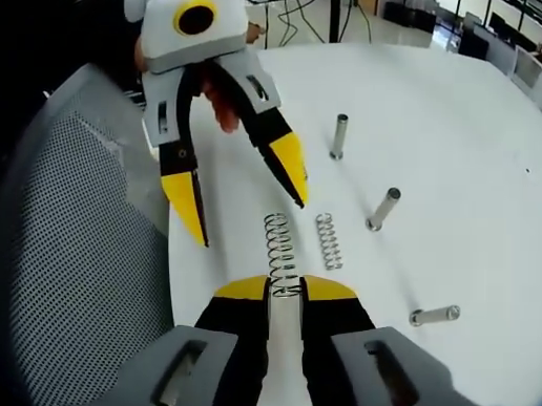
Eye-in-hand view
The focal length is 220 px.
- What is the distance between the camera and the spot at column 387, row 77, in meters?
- 0.345 meters
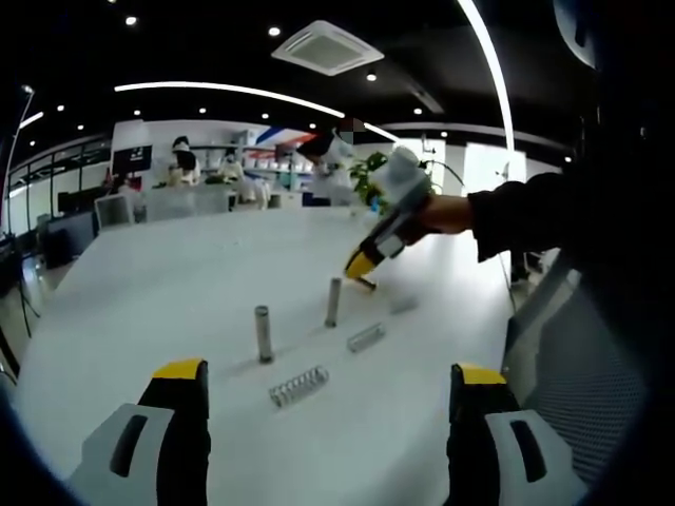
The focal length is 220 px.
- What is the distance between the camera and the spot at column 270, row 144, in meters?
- 4.473 meters
